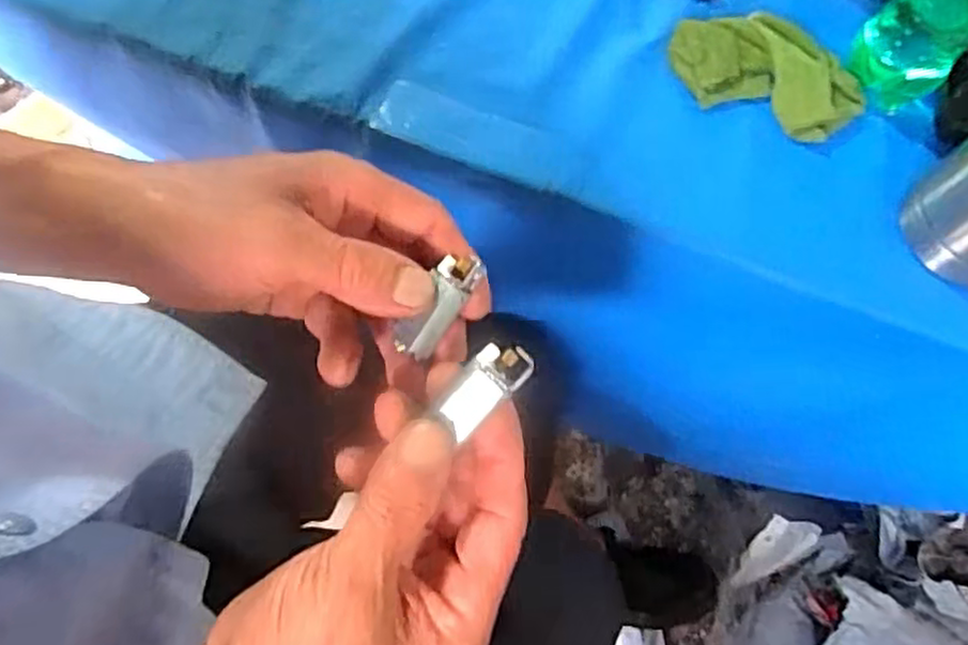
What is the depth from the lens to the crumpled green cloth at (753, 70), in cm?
49.6
